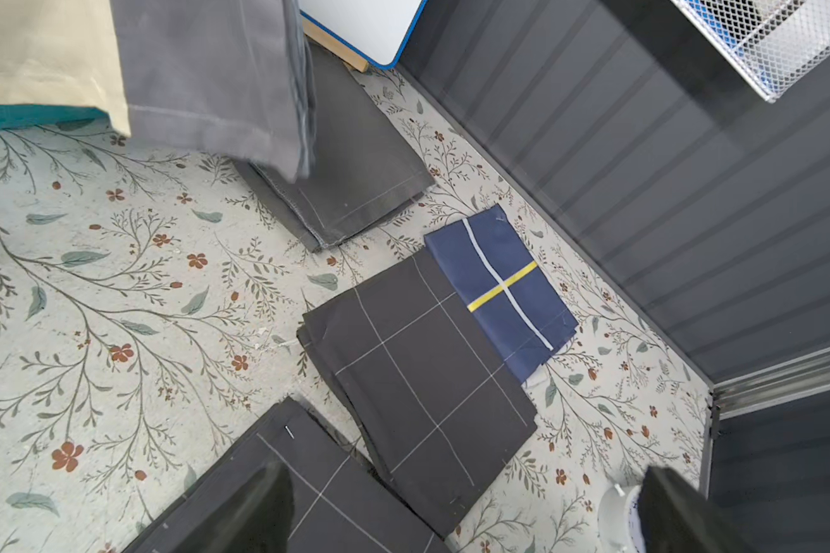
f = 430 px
Do you know how far the fingertips are from the checked cloths at (428,375)? Tell me briefly.
Close to 14.6 inches.
